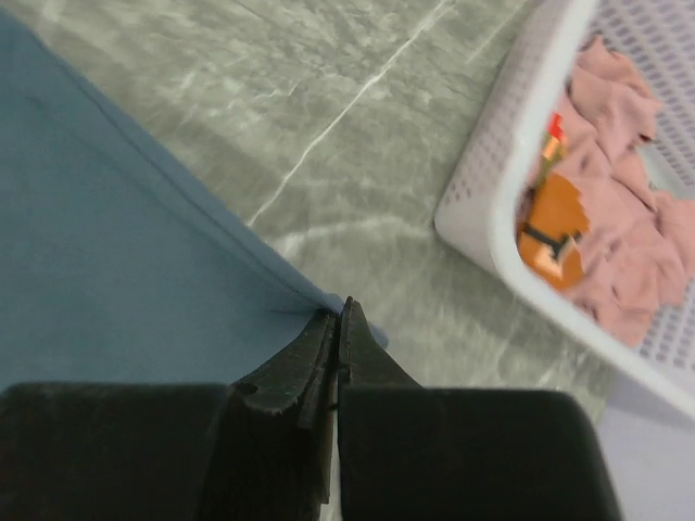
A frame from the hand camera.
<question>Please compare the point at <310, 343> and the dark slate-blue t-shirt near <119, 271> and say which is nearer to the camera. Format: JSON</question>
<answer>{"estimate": "point at <310, 343>"}</answer>
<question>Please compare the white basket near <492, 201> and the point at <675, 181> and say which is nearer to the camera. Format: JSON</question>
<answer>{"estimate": "white basket near <492, 201>"}</answer>
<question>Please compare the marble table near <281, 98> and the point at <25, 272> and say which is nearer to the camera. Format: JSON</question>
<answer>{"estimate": "point at <25, 272>"}</answer>
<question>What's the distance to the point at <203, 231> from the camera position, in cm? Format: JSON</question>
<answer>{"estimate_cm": 22.1}</answer>
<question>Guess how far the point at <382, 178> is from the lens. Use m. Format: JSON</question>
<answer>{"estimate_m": 0.289}</answer>
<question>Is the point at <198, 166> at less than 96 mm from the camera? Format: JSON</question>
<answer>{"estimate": false}</answer>
